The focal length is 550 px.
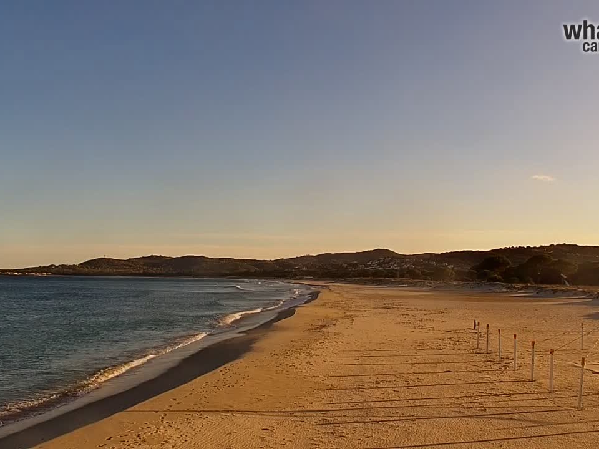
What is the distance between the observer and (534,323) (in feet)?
88.1

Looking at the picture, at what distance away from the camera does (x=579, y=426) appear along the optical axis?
972cm

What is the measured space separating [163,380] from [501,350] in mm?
10762

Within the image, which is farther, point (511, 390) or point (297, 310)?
point (297, 310)

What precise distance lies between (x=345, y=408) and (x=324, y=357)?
6.52 meters

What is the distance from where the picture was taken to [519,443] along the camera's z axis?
29.0ft

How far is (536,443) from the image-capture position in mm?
8847

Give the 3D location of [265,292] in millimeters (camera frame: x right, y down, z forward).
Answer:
(-4880, 9697, 78353)

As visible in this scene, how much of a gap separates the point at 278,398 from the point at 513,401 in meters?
4.86

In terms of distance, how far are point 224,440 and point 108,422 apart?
9.40 ft

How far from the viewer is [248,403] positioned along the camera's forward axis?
11827mm

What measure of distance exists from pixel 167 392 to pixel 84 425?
2.78 meters

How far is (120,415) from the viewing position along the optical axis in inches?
435

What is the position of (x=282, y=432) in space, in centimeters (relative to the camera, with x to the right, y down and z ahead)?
(-29, 362, 956)

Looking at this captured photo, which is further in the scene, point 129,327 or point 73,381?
point 129,327

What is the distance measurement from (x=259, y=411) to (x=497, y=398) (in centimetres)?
494

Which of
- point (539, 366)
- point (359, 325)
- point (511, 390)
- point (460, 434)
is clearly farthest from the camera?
point (359, 325)

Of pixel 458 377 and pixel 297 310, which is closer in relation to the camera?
pixel 458 377

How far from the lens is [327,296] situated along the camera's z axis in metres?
60.0

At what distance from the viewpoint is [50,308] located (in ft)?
154

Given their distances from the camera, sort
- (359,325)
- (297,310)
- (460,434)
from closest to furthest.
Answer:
1. (460,434)
2. (359,325)
3. (297,310)

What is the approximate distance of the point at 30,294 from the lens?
239ft

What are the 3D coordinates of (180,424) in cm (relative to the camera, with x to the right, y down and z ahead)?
(-225, 376, 1024)
